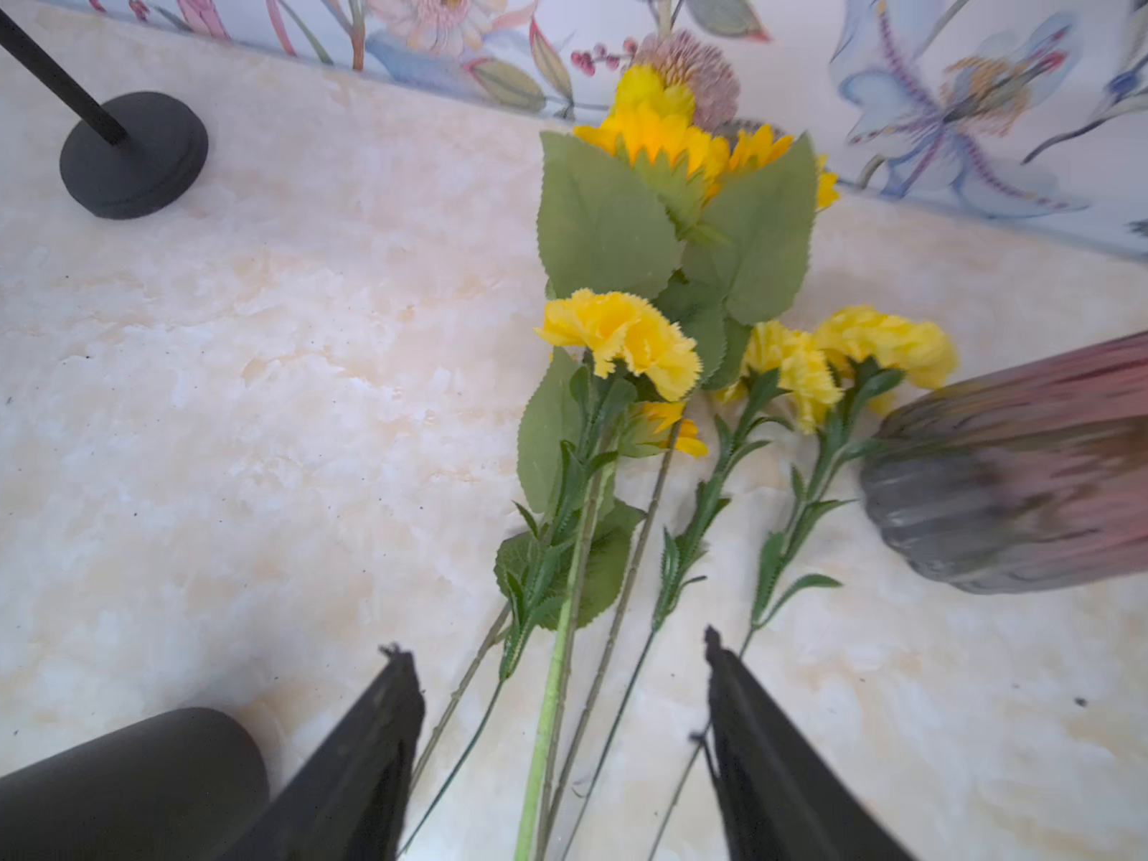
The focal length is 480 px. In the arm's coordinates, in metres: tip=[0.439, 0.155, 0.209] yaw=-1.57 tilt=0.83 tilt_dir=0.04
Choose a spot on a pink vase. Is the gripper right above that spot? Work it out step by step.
Pink vase: at (1078, 468)
Spot straight below the gripper: (577, 638)
Gap right in the picture ~ 0.201 m
Gap up in the picture ~ 0.066 m
Picture right, in the arm's axes = (cos(yaw), sin(yaw)) = (cos(-1.57), sin(-1.57)) = (0.001, -1.000)
Picture up, in the arm's axes = (-sin(yaw), cos(yaw)) = (1.000, 0.001)
Move = gap right * picture right + gap up * picture up = 0.201 * (0.001, -1.000) + 0.066 * (1.000, 0.001) = (0.066, -0.201) m
Goal = tip + move = (0.439, 0.155) + (0.066, -0.201) = (0.505, -0.046) m
Length of the move = sqrt(0.066**2 + (-0.201)**2) = 0.212 m
Lined up (within 0.02 m)? 0.212 >= 0.02, so no
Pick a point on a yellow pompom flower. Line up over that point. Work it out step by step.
Yellow pompom flower: at (613, 324)
Spot straight below the gripper: (577, 638)
Gap right in the picture ~ 0.016 m
Gap up in the picture ~ 0.114 m
Picture right, in the arm's axes = (cos(yaw), sin(yaw)) = (cos(-1.57), sin(-1.57)) = (0.001, -1.000)
Picture up, in the arm's axes = (-sin(yaw), cos(yaw)) = (1.000, 0.001)
Move = gap right * picture right + gap up * picture up = 0.016 * (0.001, -1.000) + 0.114 * (1.000, 0.001) = (0.114, -0.016) m
Goal = tip + move = (0.439, 0.155) + (0.114, -0.016) = (0.553, 0.139) m
Length of the move = sqrt(0.114**2 + (-0.016)**2) = 0.115 m
Lined up before the move (within 0.02 m)? 0.115 >= 0.02, so no
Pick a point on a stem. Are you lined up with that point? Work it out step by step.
Stem: at (489, 641)
Spot straight below the gripper: (577, 638)
Gap right in the picture ~ -0.050 m
Gap up in the picture ~ -0.002 m
Picture right, in the arm's axes = (cos(yaw), sin(yaw)) = (cos(-1.57), sin(-1.57)) = (0.001, -1.000)
Picture up, in the arm's axes = (-sin(yaw), cos(yaw)) = (1.000, 0.001)
Move = gap right * picture right + gap up * picture up = -0.050 * (0.001, -1.000) + (-0.002) * (1.000, 0.001) = (-0.002, 0.050) m
Goal = tip + move = (0.439, 0.155) + (-0.002, 0.050) = (0.437, 0.205) m
Length of the move = sqrt((-0.002)**2 + 0.050**2) = 0.050 m
Lined up (within 0.02 m)? 0.050 >= 0.02, so no
